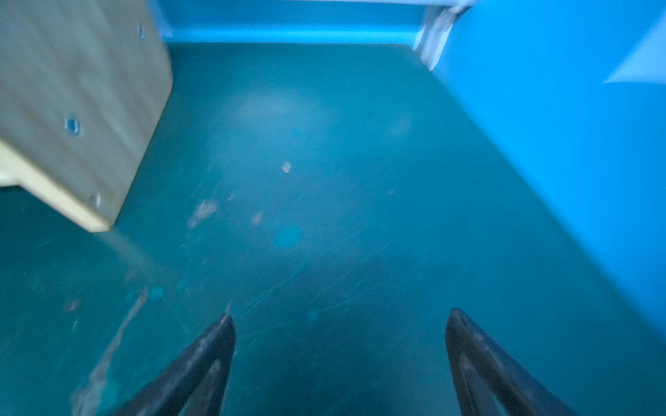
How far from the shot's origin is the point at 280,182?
20.5 cm

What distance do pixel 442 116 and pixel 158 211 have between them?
30.5 centimetres

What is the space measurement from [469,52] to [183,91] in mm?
377

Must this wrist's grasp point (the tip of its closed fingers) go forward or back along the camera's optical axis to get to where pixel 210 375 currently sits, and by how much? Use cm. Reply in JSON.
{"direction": "back", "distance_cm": 2.0}

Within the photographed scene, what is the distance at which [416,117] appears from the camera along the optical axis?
0.920ft

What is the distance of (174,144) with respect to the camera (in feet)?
0.71

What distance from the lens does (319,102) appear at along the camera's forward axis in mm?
280

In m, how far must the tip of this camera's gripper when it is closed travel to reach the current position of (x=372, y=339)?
0.06

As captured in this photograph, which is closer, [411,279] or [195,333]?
[195,333]

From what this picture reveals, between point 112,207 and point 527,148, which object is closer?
point 112,207

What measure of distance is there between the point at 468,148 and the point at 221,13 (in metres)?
0.37

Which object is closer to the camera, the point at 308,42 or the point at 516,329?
the point at 516,329

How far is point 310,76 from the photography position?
311mm

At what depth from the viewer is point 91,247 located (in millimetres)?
157

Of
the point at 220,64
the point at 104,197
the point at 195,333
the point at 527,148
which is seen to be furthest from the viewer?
the point at 220,64

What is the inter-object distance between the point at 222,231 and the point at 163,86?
7.11 inches

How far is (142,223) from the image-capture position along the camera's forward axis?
169 millimetres

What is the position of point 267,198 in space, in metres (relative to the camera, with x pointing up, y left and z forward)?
(-0.006, 0.056, 0.194)

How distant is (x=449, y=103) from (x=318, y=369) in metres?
0.31

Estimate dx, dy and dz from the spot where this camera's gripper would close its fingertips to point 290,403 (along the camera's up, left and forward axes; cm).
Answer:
(-5.3, 2.2, 2.7)

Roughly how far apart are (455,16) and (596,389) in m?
0.41

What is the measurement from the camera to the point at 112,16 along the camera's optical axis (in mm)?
176

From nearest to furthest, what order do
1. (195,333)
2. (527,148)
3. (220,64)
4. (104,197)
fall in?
(195,333), (104,197), (527,148), (220,64)

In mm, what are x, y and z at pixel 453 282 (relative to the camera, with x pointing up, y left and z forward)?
(-62, -85, 167)

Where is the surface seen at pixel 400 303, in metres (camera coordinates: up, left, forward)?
(-0.070, -0.043, 0.155)

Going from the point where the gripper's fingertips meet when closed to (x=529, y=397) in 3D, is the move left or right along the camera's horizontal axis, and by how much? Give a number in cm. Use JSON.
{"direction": "right", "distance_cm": 4.9}

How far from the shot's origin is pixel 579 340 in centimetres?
15.2
